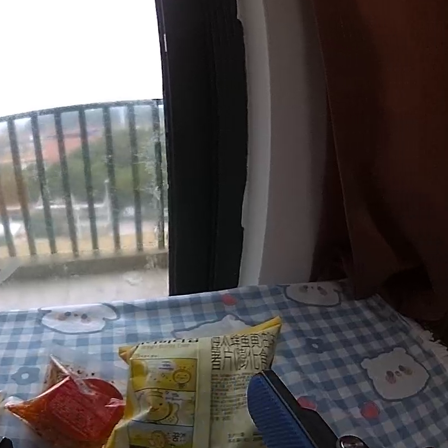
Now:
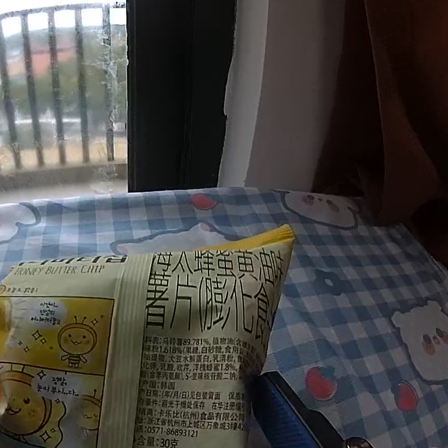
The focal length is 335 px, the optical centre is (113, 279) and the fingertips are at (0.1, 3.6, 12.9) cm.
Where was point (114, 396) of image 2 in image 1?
[201, 399]
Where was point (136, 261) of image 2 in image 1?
[203, 341]
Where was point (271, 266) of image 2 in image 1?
[267, 339]
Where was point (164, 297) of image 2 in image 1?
[219, 357]
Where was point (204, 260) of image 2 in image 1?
[234, 339]
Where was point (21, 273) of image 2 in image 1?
[146, 348]
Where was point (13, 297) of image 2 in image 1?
[146, 359]
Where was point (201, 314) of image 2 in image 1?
[235, 364]
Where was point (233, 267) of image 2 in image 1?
[248, 342]
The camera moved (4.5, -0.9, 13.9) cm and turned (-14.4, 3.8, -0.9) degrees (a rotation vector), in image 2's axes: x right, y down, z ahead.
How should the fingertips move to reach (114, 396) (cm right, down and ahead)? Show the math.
Same point in image 1: (201, 399)
Lens distortion: too large to triangulate
Estimated depth ≈ 10.1 cm
Right of the camera ≈ 0.0 cm
Down from the camera ≈ 3.7 cm
From the fingertips = (right, down, depth) − fingertips = (0.0, 3.7, 10.1) − (0.1, 3.6, 12.9) = (-0.1, 0.1, -2.8) cm
Between the fingers? maybe
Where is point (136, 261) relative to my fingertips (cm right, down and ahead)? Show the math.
Same point in image 1: (203, 341)
Lens distortion: too large to triangulate
Estimated depth ≈ 12.7 cm
Right of the camera = (x − centre x) × depth / focal length = (136 − 113) × 12.7 / 335 = 0.9 cm
Down from the camera = (y − centre y) × depth / focal length = (261 − 279) × 12.7 / 335 = -0.7 cm
From the fingertips = (right, down, depth) − fingertips = (0.9, -0.7, 12.7) − (0.1, 3.6, 12.9) = (0.8, -4.3, -0.2) cm
Between the fingers? no
